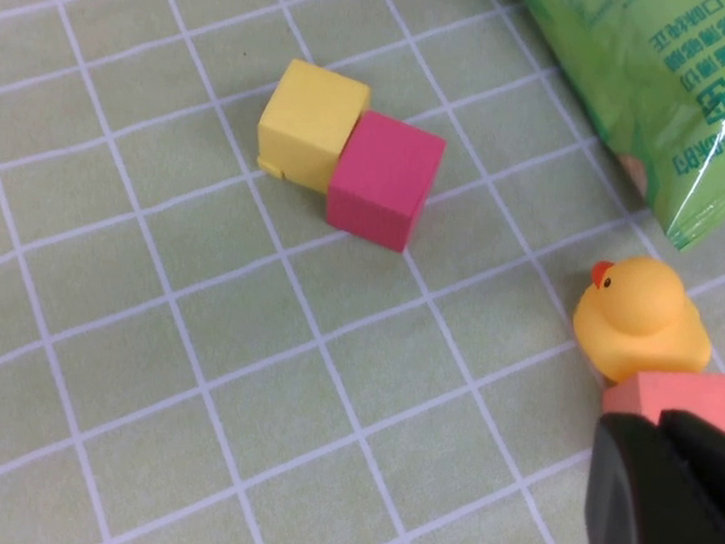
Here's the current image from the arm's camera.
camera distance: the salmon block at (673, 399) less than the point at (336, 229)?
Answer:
yes
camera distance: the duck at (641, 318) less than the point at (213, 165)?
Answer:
yes
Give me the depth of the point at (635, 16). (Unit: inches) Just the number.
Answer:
12.5
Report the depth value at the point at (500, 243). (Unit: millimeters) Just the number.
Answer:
331
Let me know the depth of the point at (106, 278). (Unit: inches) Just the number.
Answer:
12.4
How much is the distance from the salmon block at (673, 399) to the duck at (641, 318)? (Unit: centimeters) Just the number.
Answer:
3.1
